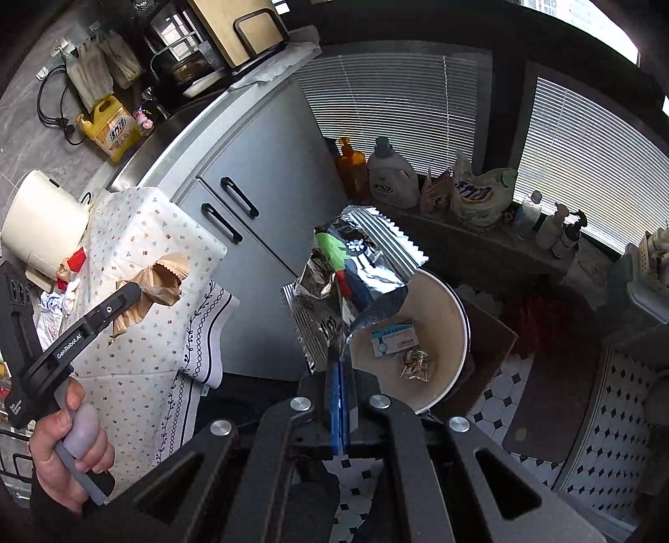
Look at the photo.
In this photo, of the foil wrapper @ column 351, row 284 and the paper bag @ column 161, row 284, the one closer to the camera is the foil wrapper.
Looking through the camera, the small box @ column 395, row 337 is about 22.1 in away.
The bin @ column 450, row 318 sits 14.6 in from the camera.
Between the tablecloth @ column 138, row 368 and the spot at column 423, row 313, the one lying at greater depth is the spot at column 423, row 313.
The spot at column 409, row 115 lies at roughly 22.3 in from the camera.
